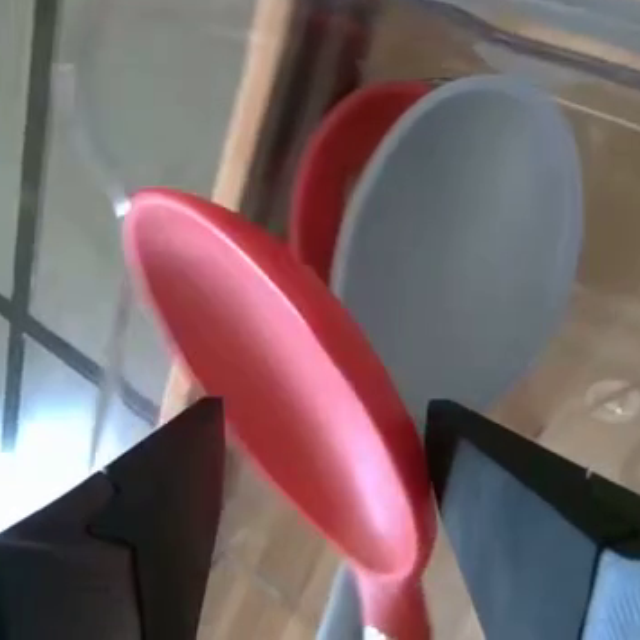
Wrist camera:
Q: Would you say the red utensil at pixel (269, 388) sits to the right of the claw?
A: No
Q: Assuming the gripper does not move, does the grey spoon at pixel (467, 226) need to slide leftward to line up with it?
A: Yes
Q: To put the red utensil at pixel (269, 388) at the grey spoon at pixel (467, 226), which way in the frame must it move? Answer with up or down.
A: Up
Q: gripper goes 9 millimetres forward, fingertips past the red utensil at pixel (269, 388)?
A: No
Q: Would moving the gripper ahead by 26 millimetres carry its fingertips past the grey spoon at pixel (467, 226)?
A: No
